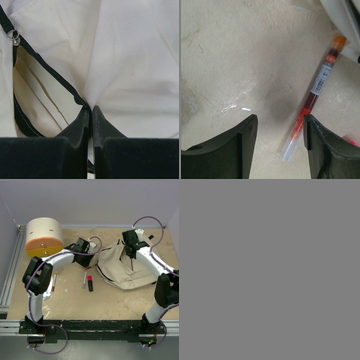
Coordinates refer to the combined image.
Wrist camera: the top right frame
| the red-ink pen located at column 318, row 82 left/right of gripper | Right. |
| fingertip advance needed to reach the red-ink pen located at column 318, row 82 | 3.3 cm. |
